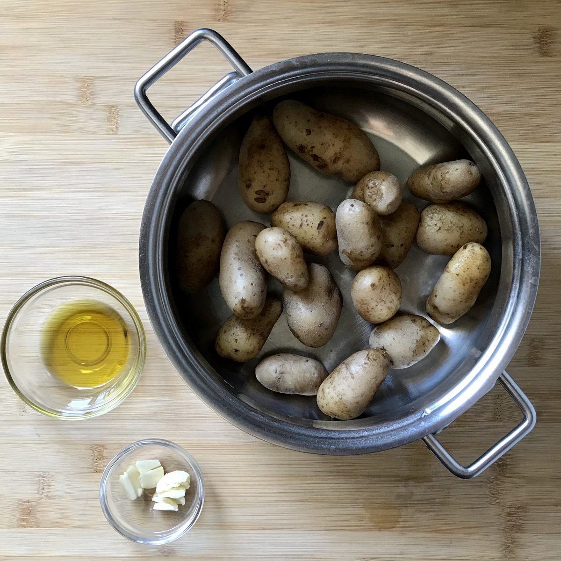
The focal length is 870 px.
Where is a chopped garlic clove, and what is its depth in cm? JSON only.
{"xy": [134, 479], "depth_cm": 61.7}
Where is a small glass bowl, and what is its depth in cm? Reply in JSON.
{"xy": [140, 507], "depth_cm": 62.6}
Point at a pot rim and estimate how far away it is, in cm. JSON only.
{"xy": [307, 78], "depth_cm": 54.9}
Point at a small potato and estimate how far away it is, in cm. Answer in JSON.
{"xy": [325, 140], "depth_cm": 58.8}
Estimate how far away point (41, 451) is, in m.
0.616
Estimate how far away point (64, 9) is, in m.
0.611
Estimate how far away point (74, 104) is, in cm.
61.3
